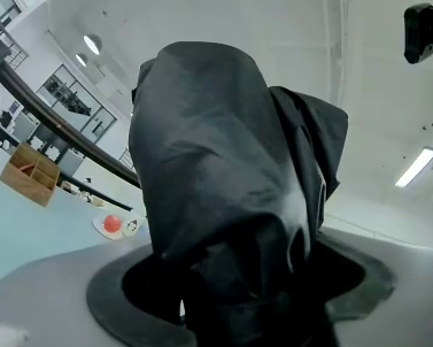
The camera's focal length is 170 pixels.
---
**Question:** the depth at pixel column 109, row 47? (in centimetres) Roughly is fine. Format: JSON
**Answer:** {"value_cm": 437}

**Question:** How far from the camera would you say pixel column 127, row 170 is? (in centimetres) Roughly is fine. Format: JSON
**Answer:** {"value_cm": 108}

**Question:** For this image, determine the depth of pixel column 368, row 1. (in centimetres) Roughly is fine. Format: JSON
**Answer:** {"value_cm": 81}

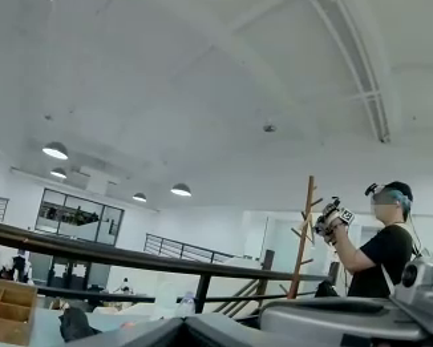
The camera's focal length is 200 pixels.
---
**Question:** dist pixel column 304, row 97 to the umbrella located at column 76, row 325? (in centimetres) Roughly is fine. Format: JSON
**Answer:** {"value_cm": 363}

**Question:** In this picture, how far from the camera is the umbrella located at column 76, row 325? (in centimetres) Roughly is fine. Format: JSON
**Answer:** {"value_cm": 36}

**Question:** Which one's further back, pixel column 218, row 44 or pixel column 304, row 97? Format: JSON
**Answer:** {"value": "pixel column 304, row 97"}

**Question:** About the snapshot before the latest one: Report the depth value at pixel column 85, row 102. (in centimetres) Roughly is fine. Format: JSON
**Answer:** {"value_cm": 579}

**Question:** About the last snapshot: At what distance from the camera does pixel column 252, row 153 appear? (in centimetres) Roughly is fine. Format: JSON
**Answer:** {"value_cm": 502}

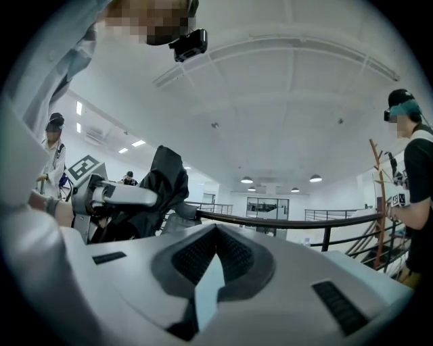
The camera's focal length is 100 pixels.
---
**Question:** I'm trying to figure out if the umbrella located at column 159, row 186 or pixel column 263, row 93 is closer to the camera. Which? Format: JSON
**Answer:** {"value": "umbrella located at column 159, row 186"}

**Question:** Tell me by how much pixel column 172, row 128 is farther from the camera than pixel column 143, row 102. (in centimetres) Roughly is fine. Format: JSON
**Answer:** {"value_cm": 83}

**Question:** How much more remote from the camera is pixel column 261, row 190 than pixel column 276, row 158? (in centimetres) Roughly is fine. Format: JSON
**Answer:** {"value_cm": 242}

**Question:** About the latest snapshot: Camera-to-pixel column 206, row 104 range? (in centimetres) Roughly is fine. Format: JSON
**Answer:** {"value_cm": 248}

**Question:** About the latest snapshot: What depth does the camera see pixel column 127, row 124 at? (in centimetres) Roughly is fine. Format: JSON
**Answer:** {"value_cm": 154}

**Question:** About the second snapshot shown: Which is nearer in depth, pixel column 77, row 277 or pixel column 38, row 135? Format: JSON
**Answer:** {"value": "pixel column 38, row 135"}

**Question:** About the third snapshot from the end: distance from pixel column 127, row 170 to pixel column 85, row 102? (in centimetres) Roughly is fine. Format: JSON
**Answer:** {"value_cm": 708}

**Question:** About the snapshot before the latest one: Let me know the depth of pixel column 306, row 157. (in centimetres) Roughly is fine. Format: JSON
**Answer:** {"value_cm": 436}

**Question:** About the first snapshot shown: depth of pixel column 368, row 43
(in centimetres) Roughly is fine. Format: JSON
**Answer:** {"value_cm": 118}

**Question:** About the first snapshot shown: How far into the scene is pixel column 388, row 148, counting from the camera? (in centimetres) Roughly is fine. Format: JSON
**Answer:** {"value_cm": 226}

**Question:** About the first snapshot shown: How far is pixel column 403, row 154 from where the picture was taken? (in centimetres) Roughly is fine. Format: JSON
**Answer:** {"value_cm": 211}

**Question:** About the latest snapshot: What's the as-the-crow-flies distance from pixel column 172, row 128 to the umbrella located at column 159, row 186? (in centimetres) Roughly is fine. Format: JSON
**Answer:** {"value_cm": 290}

